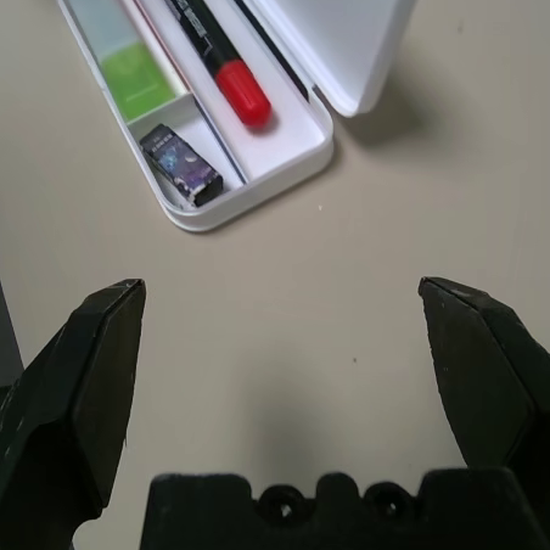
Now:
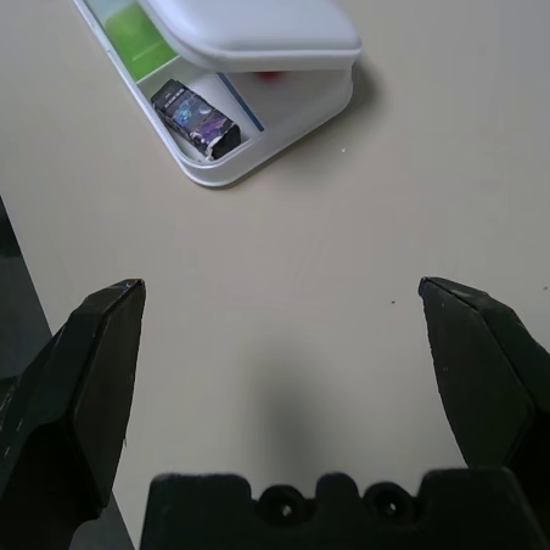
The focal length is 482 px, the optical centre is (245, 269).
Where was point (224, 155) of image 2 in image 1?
[206, 203]
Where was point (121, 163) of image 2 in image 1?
[105, 200]
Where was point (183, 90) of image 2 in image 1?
[171, 136]
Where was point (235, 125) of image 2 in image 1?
[219, 176]
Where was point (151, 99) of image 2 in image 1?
[140, 141]
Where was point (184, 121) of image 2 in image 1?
[170, 166]
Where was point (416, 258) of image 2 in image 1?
[381, 320]
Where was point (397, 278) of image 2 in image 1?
[361, 338]
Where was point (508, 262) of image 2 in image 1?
hidden
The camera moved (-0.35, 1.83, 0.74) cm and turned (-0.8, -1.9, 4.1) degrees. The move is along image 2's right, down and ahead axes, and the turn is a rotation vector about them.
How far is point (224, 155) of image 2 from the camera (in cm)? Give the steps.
Match in image 1: (206, 203)
Lens distortion: small
Corrected for the turn = (206, 203) rotated by (0.8, 1.9, -4.1) degrees = (217, 199)
Disparity in y = 199 - 155 = 44 px
Pixels from centre = 199 - 269 = -70 px
Depth = (focal length · move down - pixels from centre · move ahead) / disparity = (482 · 1.83 - (-70) · 0.74) / 44 = (882.06 - (-51.8)) / 44 = 933.86 / 44 = 21.2 cm
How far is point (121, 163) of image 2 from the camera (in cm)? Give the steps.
Match in image 1: (105, 200)
Lens distortion: small
Corrected for the turn = (105, 200) rotated by (0.8, 1.9, -4.1) degrees = (117, 203)
Disparity in y = 203 - 163 = 40 px
Pixels from centre = 203 - 269 = -66 px
Depth = (focal length · move down - pixels from centre · move ahead) / disparity = (482 · 1.83 - (-66) · 0.74) / 40 = (882.06 - (-48.84)) / 40 = 930.9 / 40 = 23.3 cm
